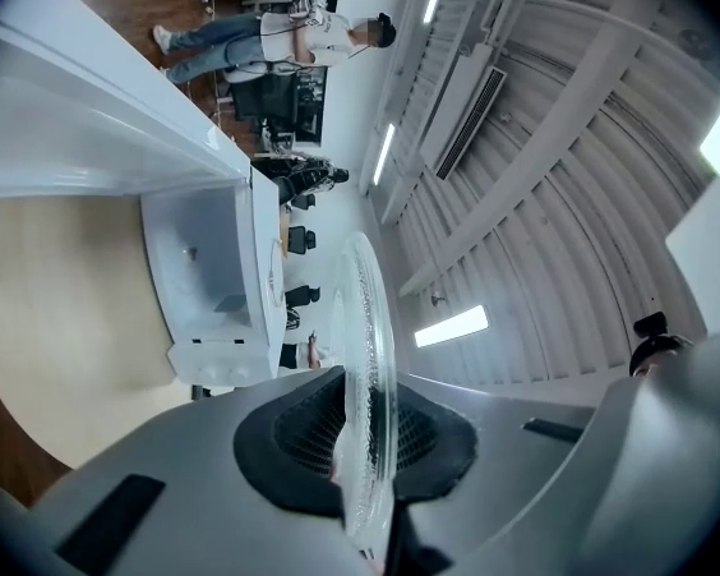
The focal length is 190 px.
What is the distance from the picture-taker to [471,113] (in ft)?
4.576

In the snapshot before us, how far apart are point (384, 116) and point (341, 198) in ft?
6.622

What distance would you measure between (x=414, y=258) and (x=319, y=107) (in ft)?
12.029

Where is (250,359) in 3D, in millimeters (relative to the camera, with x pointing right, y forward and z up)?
(-226, 360, -153)

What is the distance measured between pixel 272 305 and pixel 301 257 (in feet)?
10.639

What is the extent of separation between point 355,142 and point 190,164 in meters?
4.713

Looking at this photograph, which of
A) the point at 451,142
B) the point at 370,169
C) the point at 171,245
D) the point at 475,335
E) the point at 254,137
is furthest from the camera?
the point at 370,169

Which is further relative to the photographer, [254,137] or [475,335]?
[254,137]

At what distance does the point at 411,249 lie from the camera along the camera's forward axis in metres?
3.667

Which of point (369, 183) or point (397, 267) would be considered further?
point (369, 183)

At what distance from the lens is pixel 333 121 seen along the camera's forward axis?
3.213 meters

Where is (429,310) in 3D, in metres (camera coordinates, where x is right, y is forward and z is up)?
(1.196, 3.237, -0.403)

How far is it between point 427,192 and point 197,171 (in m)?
3.417

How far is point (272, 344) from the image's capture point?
41.1cm

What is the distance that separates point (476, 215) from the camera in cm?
174.4

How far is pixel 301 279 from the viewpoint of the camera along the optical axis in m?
3.334

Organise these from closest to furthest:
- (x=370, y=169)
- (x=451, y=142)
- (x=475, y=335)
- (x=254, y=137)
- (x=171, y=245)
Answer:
1. (x=171, y=245)
2. (x=451, y=142)
3. (x=475, y=335)
4. (x=254, y=137)
5. (x=370, y=169)

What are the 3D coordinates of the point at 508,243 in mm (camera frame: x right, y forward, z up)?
(1567, 1726, 444)

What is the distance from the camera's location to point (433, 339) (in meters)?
2.119

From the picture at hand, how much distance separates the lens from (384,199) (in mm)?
4446

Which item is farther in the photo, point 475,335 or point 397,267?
point 397,267

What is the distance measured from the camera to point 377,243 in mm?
3967

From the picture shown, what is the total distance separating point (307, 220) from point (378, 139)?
2310 millimetres
